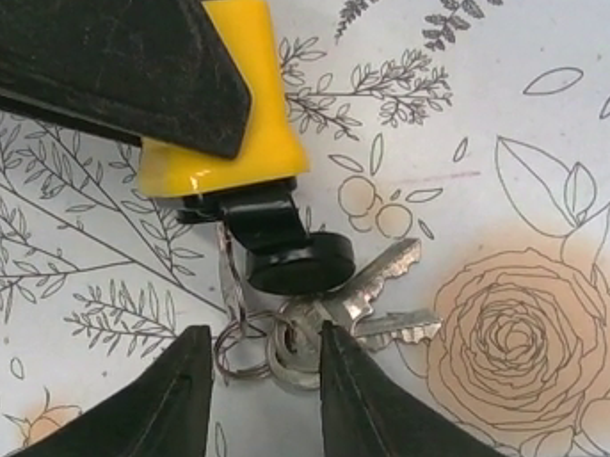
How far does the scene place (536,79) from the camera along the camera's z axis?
0.516ft

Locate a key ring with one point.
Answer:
(244, 347)

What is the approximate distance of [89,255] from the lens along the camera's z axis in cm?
18.0

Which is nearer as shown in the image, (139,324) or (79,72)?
(79,72)

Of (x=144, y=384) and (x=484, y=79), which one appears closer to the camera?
(x=144, y=384)

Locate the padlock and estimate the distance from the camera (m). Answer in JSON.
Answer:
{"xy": [256, 48], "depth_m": 0.126}

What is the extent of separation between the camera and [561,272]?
15.1cm

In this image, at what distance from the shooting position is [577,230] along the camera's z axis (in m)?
0.151

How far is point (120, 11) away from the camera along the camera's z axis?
111mm

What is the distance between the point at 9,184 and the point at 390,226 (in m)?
0.105

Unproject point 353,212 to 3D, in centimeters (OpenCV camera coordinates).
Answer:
(1.1, -0.4, 16.4)

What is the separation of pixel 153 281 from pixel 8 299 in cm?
4.4

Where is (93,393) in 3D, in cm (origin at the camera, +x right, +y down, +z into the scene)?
(-5.4, 4.2, 17.5)

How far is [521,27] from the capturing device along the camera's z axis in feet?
0.523

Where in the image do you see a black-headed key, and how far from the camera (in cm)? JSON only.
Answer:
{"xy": [297, 253], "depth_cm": 13.7}

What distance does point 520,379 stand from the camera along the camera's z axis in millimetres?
150

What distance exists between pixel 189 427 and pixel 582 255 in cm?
9.2

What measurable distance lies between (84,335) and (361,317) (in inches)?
2.86

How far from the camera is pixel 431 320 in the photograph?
0.512 ft

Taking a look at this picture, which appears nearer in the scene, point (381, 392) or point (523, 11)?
point (381, 392)
